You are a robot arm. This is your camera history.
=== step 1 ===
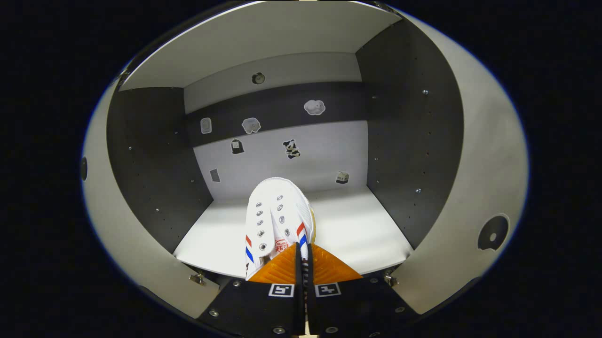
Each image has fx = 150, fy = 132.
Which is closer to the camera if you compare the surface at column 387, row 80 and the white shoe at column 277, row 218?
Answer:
white shoe at column 277, row 218
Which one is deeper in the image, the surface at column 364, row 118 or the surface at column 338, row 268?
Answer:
surface at column 364, row 118
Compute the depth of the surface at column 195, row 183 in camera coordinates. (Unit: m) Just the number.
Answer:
0.363
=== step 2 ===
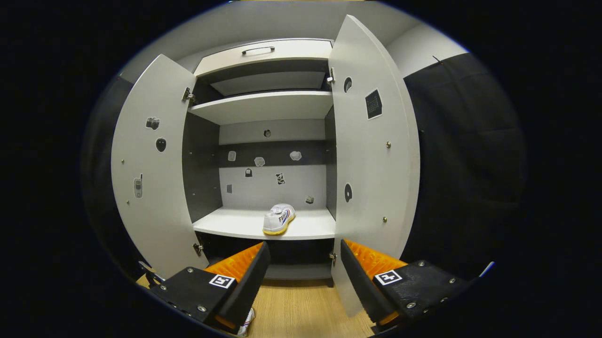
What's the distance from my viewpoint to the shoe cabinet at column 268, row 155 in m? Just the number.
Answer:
0.658
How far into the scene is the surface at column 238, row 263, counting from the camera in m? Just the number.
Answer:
0.097
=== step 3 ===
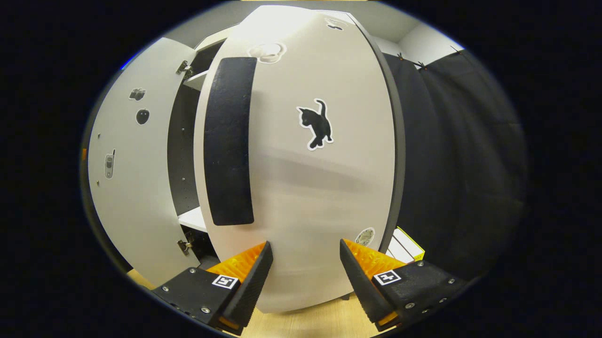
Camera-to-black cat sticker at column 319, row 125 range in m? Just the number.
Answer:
0.146
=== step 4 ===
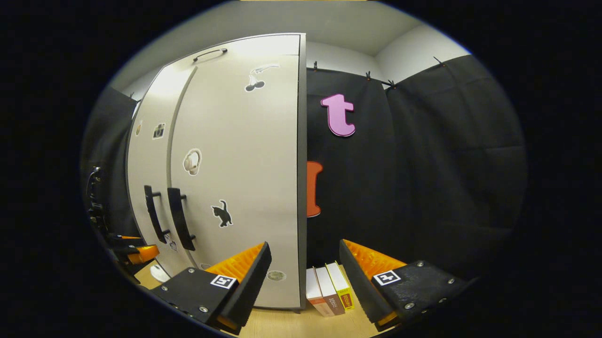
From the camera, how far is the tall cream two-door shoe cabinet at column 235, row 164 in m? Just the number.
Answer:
0.231
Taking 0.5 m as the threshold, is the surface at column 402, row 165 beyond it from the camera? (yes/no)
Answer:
Yes
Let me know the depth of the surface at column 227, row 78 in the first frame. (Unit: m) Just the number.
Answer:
0.277
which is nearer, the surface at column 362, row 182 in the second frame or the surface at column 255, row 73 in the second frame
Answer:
surface at column 362, row 182 in the second frame
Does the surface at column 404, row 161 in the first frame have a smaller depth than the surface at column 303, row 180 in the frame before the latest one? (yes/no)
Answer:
No
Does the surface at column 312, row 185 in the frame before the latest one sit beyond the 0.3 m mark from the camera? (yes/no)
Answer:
No
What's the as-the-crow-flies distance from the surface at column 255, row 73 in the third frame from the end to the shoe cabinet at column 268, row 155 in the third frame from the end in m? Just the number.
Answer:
0.413
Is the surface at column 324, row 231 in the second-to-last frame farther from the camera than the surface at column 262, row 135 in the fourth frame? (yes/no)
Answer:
No
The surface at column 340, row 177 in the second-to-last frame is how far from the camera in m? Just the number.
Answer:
0.157
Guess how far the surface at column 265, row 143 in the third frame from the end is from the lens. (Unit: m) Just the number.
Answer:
0.654
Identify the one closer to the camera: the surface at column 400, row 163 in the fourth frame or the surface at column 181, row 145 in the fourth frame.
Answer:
surface at column 181, row 145 in the fourth frame
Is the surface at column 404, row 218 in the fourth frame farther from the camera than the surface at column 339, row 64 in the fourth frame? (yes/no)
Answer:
No
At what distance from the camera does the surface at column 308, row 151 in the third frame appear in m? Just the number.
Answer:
0.146
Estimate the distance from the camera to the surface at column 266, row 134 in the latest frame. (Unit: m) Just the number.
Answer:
0.238
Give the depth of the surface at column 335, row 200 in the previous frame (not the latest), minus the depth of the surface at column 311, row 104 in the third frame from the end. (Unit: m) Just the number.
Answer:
-0.302
